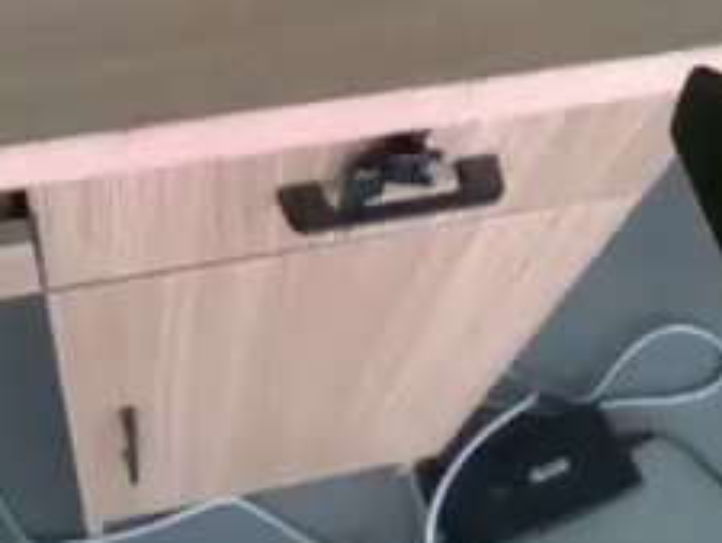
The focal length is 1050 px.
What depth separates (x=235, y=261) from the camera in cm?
57.1

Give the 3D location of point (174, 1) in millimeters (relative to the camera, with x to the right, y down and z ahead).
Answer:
(-76, -112, 417)

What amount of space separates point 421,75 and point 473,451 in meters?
0.846

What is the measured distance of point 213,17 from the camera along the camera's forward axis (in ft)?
1.371

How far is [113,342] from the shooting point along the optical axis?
63.1cm

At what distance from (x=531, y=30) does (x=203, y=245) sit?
0.652 feet

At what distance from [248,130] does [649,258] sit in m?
1.078

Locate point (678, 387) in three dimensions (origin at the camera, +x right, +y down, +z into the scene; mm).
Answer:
(367, 130, 1338)

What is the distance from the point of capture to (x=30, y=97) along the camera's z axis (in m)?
0.383

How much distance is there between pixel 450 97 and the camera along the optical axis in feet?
1.431

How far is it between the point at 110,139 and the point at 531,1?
19.2 centimetres

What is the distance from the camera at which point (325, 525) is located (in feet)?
3.855

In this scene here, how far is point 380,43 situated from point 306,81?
0.038m

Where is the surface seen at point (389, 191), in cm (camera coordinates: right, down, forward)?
(1.3, -4.1, 52.5)

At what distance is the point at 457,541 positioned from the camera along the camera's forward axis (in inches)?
46.67

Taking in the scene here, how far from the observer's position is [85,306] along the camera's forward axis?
1.872 feet

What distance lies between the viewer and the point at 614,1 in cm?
46.5
